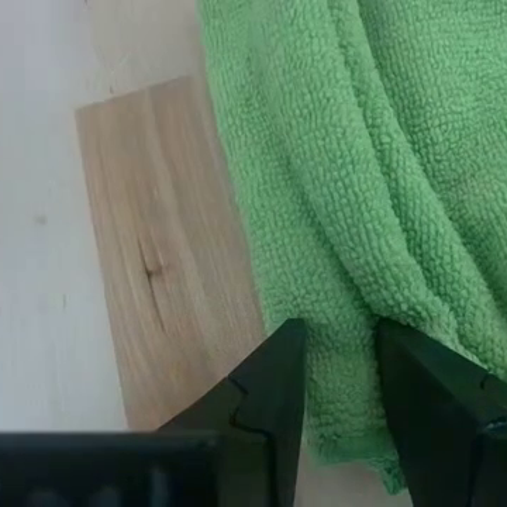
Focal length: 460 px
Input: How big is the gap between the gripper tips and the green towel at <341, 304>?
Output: 0.9 centimeters
